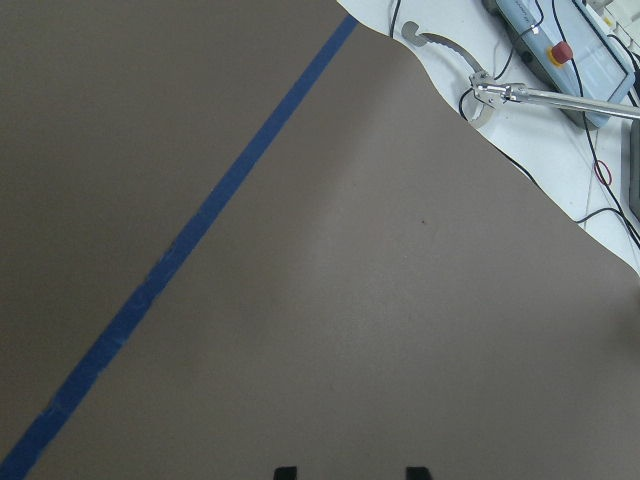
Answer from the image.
The spot at pixel (236,393): less than 9 cm from camera?
=> no
For this image, determine the depth of the spot at pixel (482,230).
=> approximately 35.1 cm
Depth to the spot at pixel (111,413), please.
=> approximately 19.4 cm
The spot at pixel (369,198) from the spot at pixel (538,404), distance?
=> approximately 18.5 cm
How far away from the viewer does the spot at pixel (327,446) sit?
=> approximately 23.7 cm
Estimate the camera's range to the spot at pixel (538,404).
=> approximately 32.2 cm
How far from the camera would you say the spot at pixel (369,198) is?
=> approximately 30.4 cm
What depth would a depth sensor at the camera report for the spot at pixel (237,30)?
=> approximately 29.4 cm
